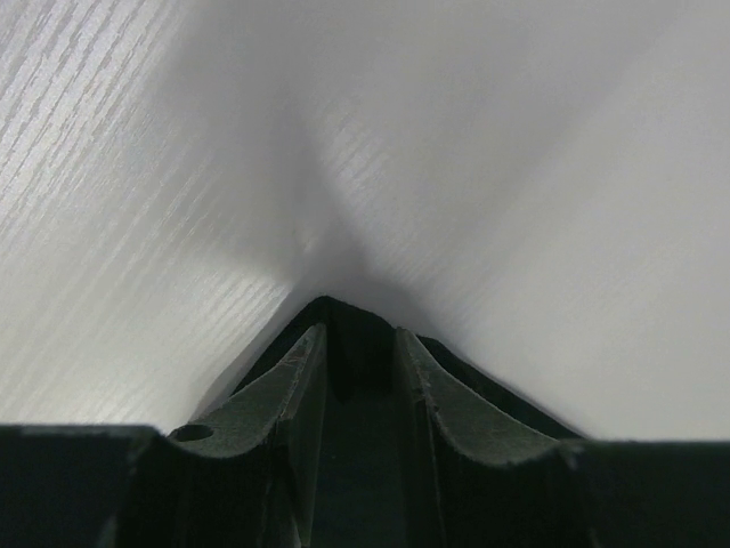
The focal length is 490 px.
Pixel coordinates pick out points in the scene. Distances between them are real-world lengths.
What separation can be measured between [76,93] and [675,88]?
0.579 ft

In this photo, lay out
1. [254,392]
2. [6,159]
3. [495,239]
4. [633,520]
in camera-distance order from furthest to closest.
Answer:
[495,239], [6,159], [254,392], [633,520]

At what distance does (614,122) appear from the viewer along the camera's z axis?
0.16m

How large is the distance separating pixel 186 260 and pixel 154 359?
39 millimetres

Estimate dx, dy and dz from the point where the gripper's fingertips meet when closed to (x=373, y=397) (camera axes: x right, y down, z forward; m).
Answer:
(0.005, 0.028, 0.037)

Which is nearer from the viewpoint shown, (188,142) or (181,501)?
(181,501)

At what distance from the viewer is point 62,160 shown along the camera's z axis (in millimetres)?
122

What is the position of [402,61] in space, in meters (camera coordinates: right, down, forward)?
(0.010, -0.057, 0.132)

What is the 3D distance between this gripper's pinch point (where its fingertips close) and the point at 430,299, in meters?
0.04

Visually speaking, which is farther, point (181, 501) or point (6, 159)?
point (6, 159)

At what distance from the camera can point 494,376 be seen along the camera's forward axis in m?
0.21

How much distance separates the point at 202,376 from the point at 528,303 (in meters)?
0.13

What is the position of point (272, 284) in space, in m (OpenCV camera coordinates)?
(-0.030, 0.004, 0.158)

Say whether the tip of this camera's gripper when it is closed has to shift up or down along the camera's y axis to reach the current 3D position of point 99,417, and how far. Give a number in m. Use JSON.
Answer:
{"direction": "down", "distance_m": 0.030}

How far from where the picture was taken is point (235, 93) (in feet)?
0.41

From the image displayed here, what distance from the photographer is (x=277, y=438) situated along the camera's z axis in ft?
0.23

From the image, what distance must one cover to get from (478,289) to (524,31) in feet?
0.29

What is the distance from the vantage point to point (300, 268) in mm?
158

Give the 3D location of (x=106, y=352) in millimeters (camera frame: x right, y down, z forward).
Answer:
(-82, 25, 154)

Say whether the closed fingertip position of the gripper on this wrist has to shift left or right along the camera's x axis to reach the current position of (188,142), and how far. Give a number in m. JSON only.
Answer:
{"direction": "left", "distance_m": 0.044}

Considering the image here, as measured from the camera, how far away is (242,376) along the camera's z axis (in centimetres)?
17.5

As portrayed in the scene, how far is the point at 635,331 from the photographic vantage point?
0.23m

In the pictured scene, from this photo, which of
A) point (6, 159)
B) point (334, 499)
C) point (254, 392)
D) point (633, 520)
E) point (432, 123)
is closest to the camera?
point (633, 520)

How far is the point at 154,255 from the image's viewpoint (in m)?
0.14

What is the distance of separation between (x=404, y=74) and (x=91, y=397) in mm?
142

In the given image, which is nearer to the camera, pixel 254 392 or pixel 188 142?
pixel 254 392

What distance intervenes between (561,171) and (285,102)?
95 mm
